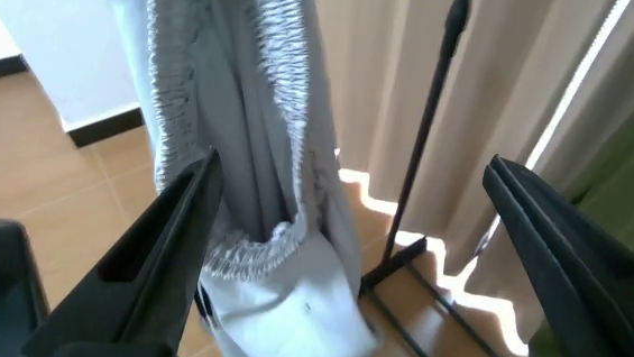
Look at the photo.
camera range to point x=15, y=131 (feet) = 5.9
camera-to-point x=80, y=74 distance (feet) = 5.4
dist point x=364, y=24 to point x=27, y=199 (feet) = 5.0
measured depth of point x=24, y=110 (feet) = 6.3
